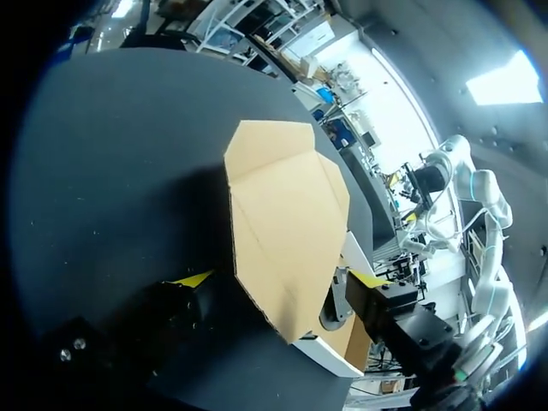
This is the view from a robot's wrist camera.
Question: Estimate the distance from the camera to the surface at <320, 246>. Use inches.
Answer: 7.3 in or so.

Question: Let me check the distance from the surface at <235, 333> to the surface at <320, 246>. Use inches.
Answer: Looks like 4.7 in.

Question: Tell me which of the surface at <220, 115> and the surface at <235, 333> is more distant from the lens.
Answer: The surface at <220, 115> lies farther out.

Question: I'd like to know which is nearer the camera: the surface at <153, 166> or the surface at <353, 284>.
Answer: The surface at <353, 284> is closer to the camera.

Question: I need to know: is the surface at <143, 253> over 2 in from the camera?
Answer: yes

